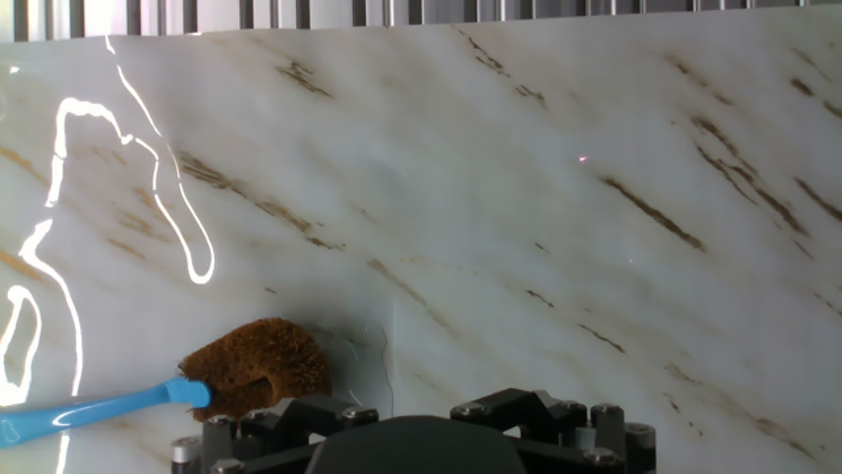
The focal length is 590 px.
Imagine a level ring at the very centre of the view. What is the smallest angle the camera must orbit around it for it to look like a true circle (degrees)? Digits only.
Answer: 1
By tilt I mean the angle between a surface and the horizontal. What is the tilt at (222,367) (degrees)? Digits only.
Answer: 13
